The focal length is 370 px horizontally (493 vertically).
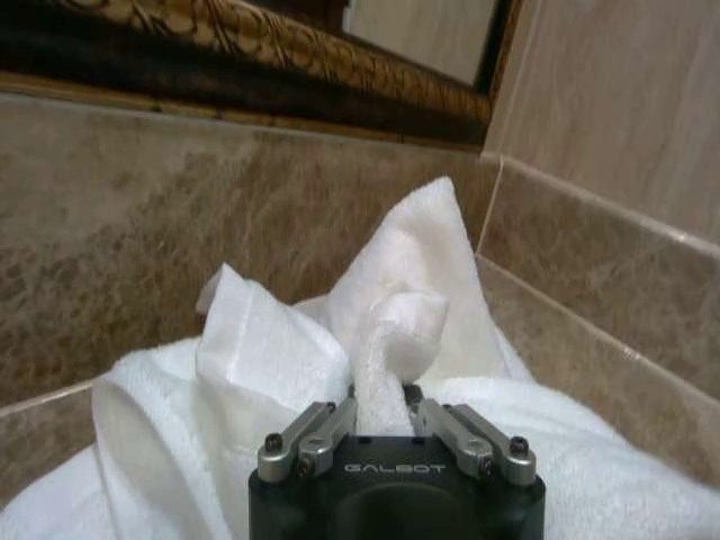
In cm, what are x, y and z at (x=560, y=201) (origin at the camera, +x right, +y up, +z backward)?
(24.8, 6.6, -46.7)

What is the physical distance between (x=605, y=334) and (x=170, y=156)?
47.7 cm

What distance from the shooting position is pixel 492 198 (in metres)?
0.52

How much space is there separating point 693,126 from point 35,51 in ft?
1.80

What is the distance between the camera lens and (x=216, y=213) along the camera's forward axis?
22.3cm

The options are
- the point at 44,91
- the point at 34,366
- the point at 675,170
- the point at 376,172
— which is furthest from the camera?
the point at 675,170

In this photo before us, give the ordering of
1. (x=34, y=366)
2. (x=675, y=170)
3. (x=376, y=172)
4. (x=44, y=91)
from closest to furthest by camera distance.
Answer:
(x=44, y=91) → (x=34, y=366) → (x=376, y=172) → (x=675, y=170)

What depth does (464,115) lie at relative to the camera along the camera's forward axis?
0.37 metres

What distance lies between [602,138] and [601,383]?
0.761 feet

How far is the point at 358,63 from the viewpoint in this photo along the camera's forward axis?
0.26 meters

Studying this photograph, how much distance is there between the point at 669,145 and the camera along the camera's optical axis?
1.338 ft

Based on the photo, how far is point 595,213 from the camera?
0.44 metres

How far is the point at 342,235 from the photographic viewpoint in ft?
1.01

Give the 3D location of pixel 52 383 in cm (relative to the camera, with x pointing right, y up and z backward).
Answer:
(-16.9, -4.5, -19.5)

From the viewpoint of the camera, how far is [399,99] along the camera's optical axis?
0.977 feet

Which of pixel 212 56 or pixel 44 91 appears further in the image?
pixel 212 56

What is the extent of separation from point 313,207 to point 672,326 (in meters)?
0.41

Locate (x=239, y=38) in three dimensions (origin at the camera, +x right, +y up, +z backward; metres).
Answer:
(-0.067, 0.092, -0.192)

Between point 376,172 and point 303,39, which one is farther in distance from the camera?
point 376,172

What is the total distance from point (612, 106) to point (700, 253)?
0.16 m

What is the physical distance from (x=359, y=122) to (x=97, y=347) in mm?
202

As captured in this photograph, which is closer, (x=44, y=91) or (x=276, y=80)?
(x=44, y=91)

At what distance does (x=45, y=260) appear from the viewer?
0.567 feet
